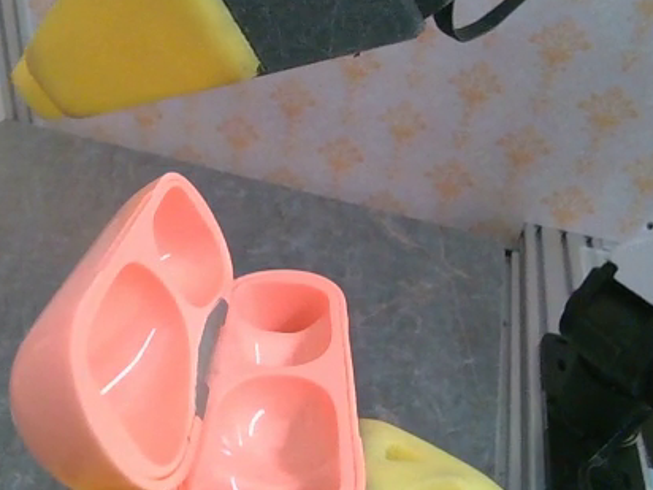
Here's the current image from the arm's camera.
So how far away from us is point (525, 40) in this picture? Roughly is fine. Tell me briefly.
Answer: The photo places point (525, 40) at a depth of 70 cm.
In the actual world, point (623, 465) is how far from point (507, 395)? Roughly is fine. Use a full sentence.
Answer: A straight line from point (623, 465) to point (507, 395) would be 10 cm long.
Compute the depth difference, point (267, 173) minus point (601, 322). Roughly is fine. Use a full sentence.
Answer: The depth of point (267, 173) exceeds that of point (601, 322) by 39 cm.
